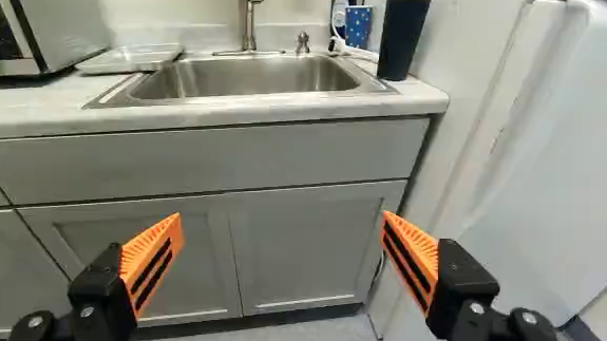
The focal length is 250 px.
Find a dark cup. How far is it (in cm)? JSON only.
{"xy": [400, 39], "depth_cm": 55.3}
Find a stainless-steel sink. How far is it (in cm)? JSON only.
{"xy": [239, 79], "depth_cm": 89.5}
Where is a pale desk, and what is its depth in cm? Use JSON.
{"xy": [38, 109], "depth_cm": 47.9}
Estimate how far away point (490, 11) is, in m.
0.412
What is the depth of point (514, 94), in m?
0.381
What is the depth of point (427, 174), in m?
0.593
